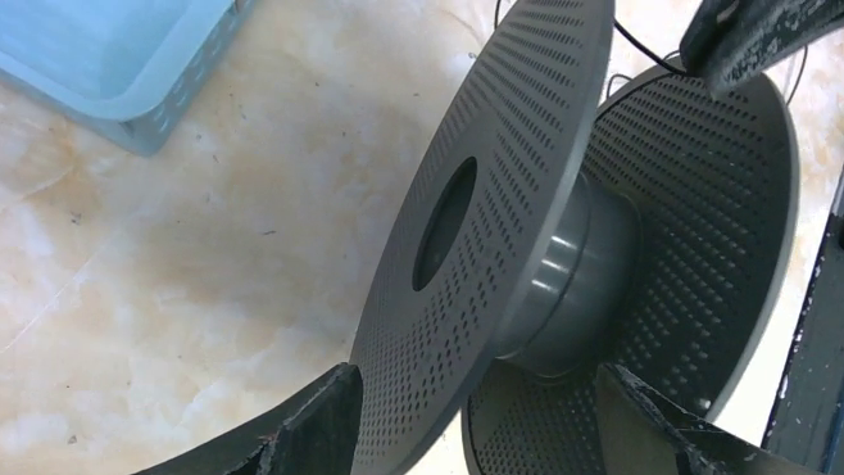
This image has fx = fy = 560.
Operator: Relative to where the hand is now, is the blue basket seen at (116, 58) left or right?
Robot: It's left for the blue basket.
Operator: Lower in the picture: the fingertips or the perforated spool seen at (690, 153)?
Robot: In the picture, the fingertips appear lower than the perforated spool seen at (690, 153).
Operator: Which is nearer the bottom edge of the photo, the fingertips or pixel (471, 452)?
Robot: Pixel (471, 452) is nearer the bottom of the photo than the fingertips.
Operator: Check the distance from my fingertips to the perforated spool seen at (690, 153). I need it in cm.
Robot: Something like 10.5 cm.
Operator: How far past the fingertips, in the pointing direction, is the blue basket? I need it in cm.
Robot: 17.2 cm more.
